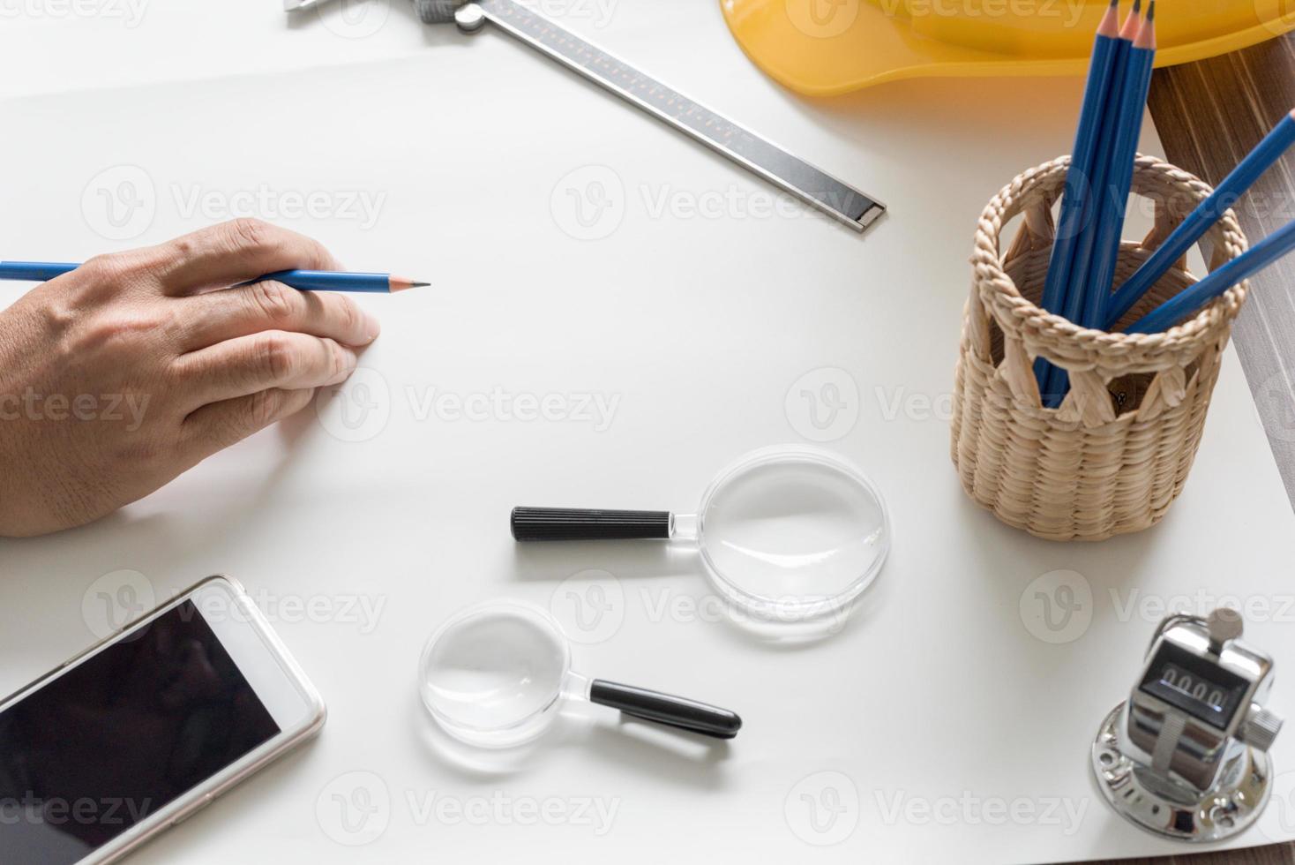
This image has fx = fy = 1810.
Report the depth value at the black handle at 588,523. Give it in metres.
0.691 metres
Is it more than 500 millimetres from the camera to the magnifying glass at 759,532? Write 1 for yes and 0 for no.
1
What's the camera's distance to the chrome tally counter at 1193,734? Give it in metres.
0.584 metres
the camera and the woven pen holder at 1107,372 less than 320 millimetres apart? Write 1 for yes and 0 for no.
0
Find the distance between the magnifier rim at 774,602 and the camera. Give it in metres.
0.670 metres
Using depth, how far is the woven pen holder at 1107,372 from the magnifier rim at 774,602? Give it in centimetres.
15.1 centimetres
